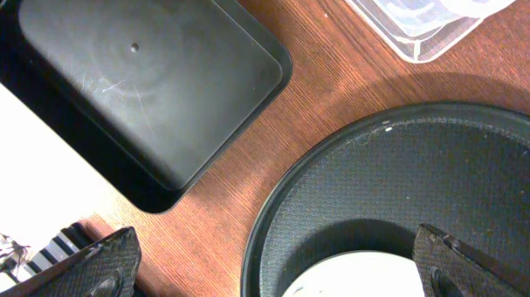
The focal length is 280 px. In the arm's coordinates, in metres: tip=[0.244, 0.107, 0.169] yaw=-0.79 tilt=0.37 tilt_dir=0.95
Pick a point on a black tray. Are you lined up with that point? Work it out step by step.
Black tray: at (161, 60)
Spot straight below the gripper: (290, 159)
Offset right in the image ~ -0.125 m
Offset up in the image ~ 0.094 m
Image right, in the arm's axes = (cos(yaw), sin(yaw)) = (cos(-0.79), sin(-0.79)) = (0.704, -0.710)
Image up, in the arm's axes = (-sin(yaw), cos(yaw)) = (0.710, 0.704)
Move = offset right * image right + offset up * image up = -0.125 * (0.704, -0.710) + 0.094 * (0.710, 0.704) = (-0.021, 0.155) m
New position = tip + move = (0.244, 0.107) + (-0.021, 0.155) = (0.223, 0.262) m
Length of the move = sqrt((-0.021)**2 + 0.155**2) = 0.156 m
Lined up (within 0.02 m)? 0.156 >= 0.02, so no
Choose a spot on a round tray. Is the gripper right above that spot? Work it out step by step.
Round tray: at (442, 165)
Spot straight below the gripper: (290, 159)
Offset right in the image ~ 0.141 m
Offset up in the image ~ -0.002 m
Image right, in the arm's axes = (cos(yaw), sin(yaw)) = (cos(-0.79), sin(-0.79)) = (0.704, -0.710)
Image up, in the arm's axes = (-sin(yaw), cos(yaw)) = (0.710, 0.704)
Move = offset right * image right + offset up * image up = 0.141 * (0.704, -0.710) + (-0.002) * (0.710, 0.704) = (0.098, -0.102) m
New position = tip + move = (0.244, 0.107) + (0.098, -0.102) = (0.342, 0.005) m
Length of the move = sqrt(0.098**2 + (-0.102)**2) = 0.141 m
Lined up (within 0.02 m)? 0.141 >= 0.02, so no
